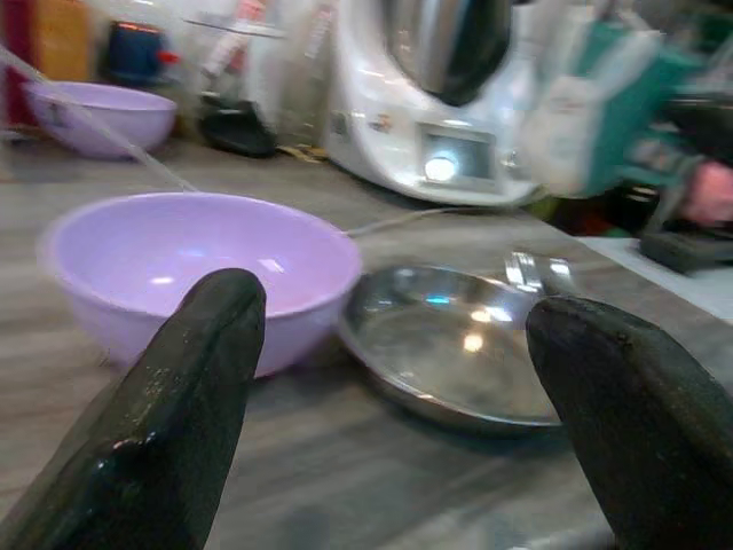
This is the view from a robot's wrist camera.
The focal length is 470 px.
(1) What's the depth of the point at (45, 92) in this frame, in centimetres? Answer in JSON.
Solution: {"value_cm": 46.6}
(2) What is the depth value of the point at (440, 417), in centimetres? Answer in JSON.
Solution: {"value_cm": 22.2}
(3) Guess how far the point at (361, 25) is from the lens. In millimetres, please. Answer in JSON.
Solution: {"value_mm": 591}
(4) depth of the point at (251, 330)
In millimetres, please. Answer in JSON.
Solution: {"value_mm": 90}
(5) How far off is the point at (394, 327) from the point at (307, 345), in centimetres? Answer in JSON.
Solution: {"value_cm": 8.5}
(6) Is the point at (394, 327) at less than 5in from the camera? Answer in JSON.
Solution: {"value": false}
